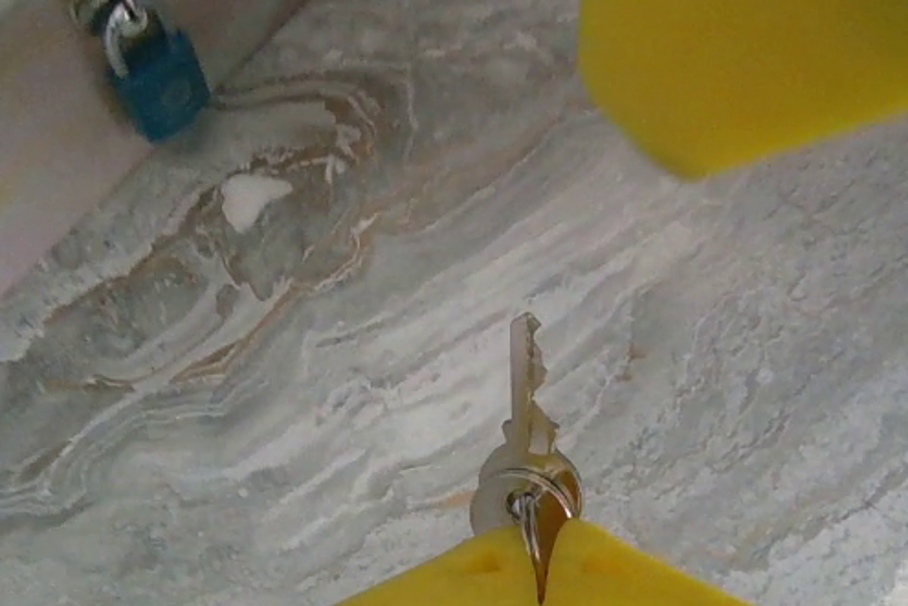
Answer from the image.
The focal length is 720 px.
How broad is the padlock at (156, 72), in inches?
0.9

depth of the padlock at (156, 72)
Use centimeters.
19.3

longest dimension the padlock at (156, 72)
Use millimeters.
40

